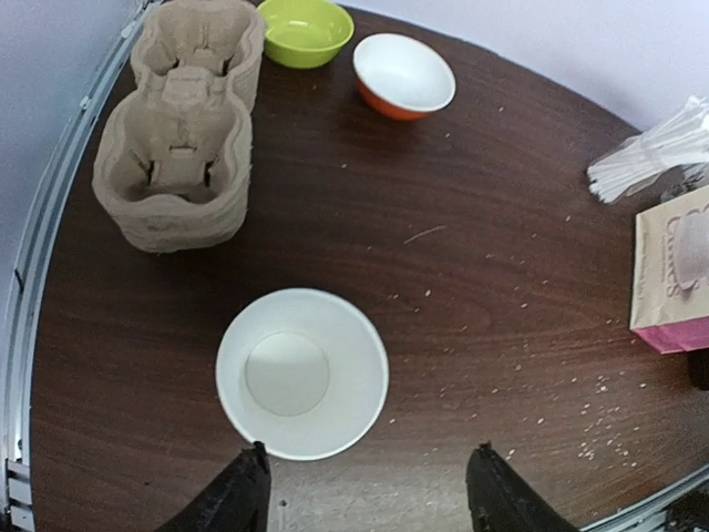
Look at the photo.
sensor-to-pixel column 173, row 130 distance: 23.7 cm.
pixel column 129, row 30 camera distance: 37.6 cm.
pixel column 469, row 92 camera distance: 45.8 cm.
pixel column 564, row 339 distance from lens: 39.7 cm.
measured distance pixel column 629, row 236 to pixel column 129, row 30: 81.9 cm.
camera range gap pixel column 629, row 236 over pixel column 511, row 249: 8.8 cm.
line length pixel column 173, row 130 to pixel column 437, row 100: 27.2 cm.
